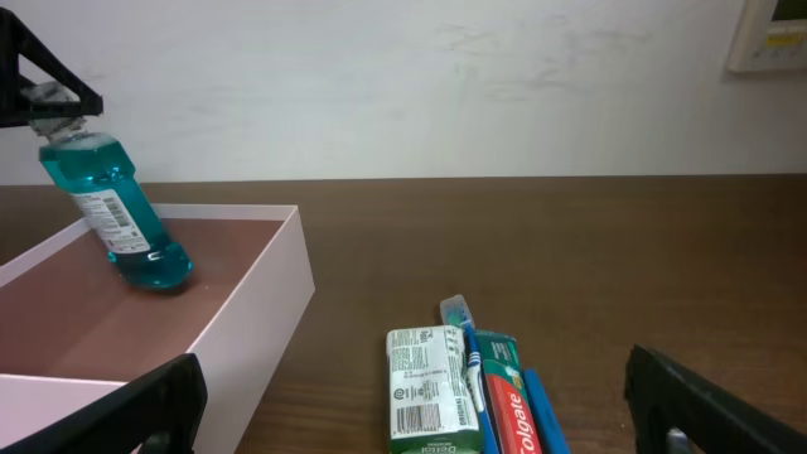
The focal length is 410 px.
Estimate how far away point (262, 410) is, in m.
0.29
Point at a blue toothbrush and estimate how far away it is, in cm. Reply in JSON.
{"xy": [455, 313], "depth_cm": 34.5}
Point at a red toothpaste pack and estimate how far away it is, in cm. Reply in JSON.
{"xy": [517, 430], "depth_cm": 24.2}
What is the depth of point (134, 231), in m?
0.33
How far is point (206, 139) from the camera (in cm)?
64.3
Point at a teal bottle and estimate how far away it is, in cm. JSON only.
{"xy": [88, 164], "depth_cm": 29.5}
